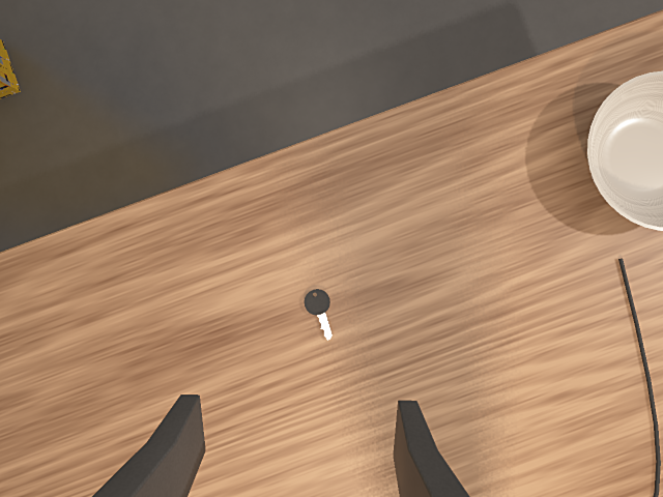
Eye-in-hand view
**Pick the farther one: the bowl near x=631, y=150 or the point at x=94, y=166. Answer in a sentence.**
From the camera's viewpoint, the farther of the bowl near x=631, y=150 and the point at x=94, y=166 is the point at x=94, y=166.

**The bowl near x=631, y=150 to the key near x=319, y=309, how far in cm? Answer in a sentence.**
The direct distance between the bowl near x=631, y=150 and the key near x=319, y=309 works out to 34 centimeters.

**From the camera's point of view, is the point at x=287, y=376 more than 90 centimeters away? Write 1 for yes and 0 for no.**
0

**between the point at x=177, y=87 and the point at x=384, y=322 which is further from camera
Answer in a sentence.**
As for the point at x=177, y=87 and the point at x=384, y=322, the farther away is the point at x=177, y=87.

